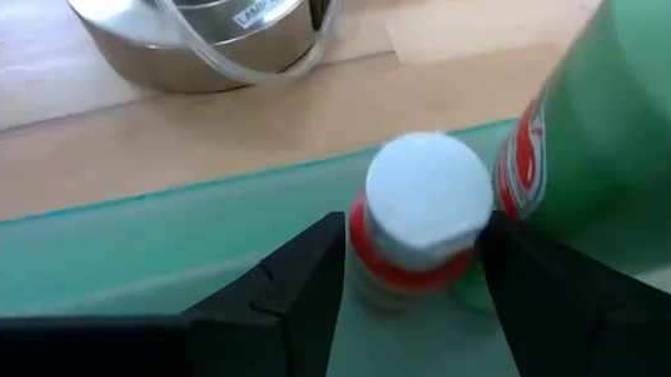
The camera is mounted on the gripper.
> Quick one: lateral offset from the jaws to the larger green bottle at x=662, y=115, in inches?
1.2 in to the right
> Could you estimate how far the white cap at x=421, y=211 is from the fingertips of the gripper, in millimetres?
20 mm
